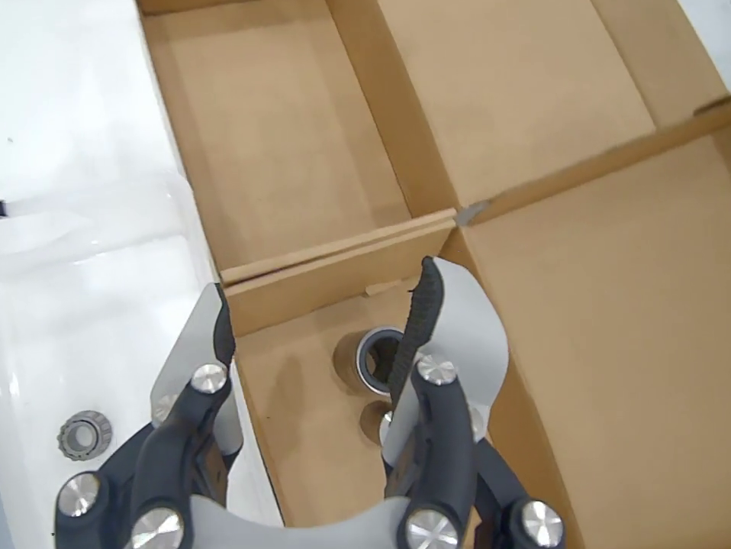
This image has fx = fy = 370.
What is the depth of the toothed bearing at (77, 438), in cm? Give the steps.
Actual span ≈ 4.0 cm
Edges: (60, 448), (109, 423)
Span in pixels = √((109 - 60)² + (448 - 423)²) = 55 px
Depth = focal length × actual span / span in pixels = 370 × 4.0 / 55 = 26.9 cm
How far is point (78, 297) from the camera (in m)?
0.313
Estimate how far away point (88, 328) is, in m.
0.309
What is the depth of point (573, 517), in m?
0.271
